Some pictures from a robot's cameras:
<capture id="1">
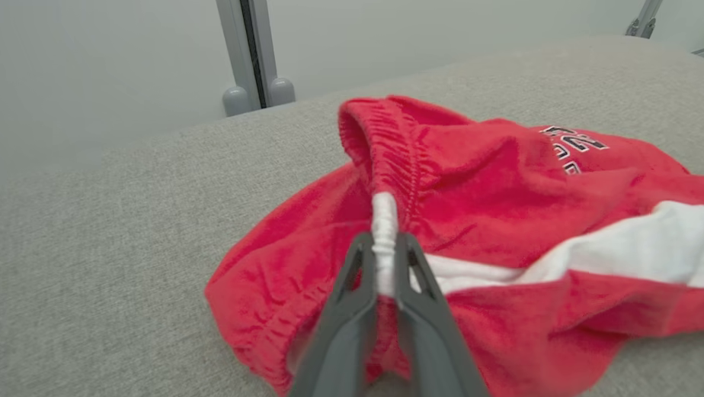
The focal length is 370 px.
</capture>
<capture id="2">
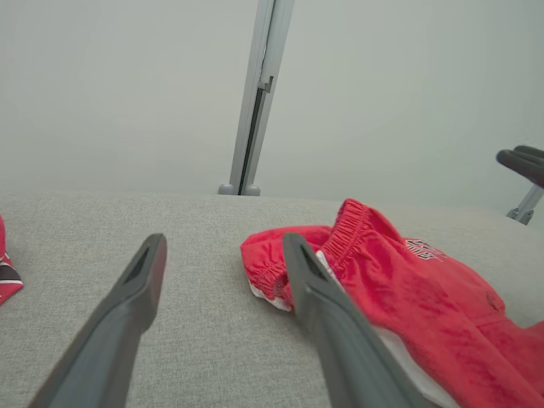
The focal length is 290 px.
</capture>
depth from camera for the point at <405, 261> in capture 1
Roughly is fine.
Around 91 millimeters
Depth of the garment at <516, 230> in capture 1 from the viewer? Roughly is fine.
Around 121 millimeters
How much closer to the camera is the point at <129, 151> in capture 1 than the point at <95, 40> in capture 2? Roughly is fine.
241 millimeters
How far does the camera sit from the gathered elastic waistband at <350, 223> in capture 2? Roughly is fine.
Around 237 millimeters
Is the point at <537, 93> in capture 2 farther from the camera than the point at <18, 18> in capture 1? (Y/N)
Y
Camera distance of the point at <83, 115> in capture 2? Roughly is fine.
Around 577 millimeters
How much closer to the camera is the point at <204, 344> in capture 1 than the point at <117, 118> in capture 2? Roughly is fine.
449 millimeters
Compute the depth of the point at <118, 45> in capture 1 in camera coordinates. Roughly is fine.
Around 508 millimeters
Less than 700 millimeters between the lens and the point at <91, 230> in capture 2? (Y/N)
Y
